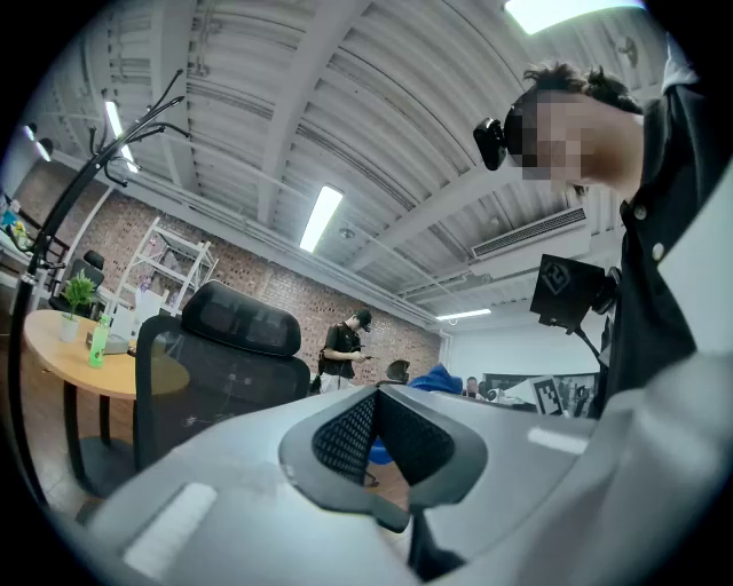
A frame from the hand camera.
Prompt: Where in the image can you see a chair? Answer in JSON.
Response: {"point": [219, 366]}

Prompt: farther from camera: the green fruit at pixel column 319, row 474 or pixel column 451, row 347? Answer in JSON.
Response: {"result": null}

